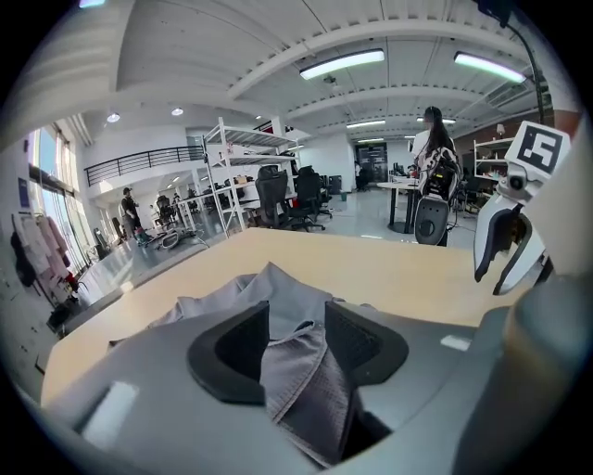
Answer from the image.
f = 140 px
Question: Could you figure out which of pixel (180,312) and pixel (279,363) is farther away?
Answer: pixel (180,312)

Question: Could you figure out which of pixel (283,165) and pixel (311,203) is farther away?
Answer: pixel (283,165)

Question: Could you figure out which of pixel (267,179) and the garment at (279,292) is farther away?
Answer: pixel (267,179)

Question: Could you figure out which of pixel (245,263) and pixel (244,226) is farther away?
Answer: pixel (244,226)

Question: Estimate the distance that separates pixel (283,165) and the garment at (279,292).
Answer: 363.7 cm

Question: how far away is pixel (245,263) from pixel (180,312)
Answer: 20.8 cm

